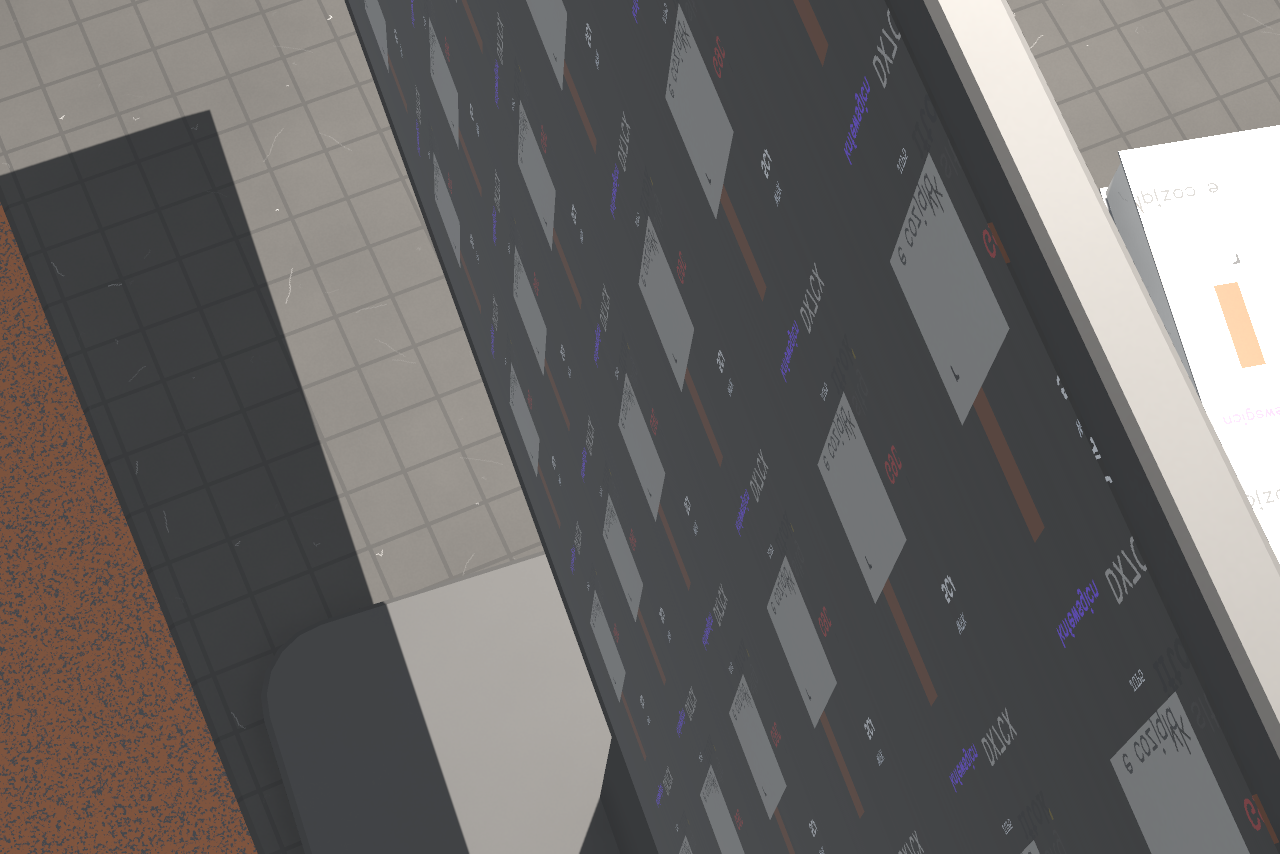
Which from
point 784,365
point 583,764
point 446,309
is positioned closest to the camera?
point 784,365

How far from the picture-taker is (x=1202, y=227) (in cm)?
79.6

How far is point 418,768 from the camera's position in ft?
2.370

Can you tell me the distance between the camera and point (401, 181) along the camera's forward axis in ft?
2.669

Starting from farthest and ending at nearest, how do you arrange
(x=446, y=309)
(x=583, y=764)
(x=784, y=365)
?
(x=446, y=309) → (x=583, y=764) → (x=784, y=365)

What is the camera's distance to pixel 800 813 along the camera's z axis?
39.8cm

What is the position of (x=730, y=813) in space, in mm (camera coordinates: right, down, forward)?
(18, 76, 461)

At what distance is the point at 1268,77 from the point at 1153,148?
7.7cm

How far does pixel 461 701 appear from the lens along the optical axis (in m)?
0.732

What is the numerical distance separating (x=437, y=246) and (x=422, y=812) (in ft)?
0.612

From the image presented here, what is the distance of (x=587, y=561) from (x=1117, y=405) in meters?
0.332

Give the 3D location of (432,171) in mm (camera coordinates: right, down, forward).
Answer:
(-53, -65, 598)

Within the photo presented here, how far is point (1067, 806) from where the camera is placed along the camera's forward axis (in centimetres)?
26.1

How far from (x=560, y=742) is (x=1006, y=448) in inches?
19.53

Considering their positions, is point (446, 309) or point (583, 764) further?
point (446, 309)

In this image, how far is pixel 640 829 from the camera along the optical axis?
659 millimetres

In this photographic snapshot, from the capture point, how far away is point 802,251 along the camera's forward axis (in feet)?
0.976

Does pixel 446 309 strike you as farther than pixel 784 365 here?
Yes

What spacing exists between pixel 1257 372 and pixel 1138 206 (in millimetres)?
70

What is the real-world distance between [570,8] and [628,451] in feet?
0.327

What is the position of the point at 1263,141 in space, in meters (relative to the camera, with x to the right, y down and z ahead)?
(0.216, -0.099, 0.811)

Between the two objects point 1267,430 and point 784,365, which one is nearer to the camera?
point 784,365

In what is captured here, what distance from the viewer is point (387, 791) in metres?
0.719
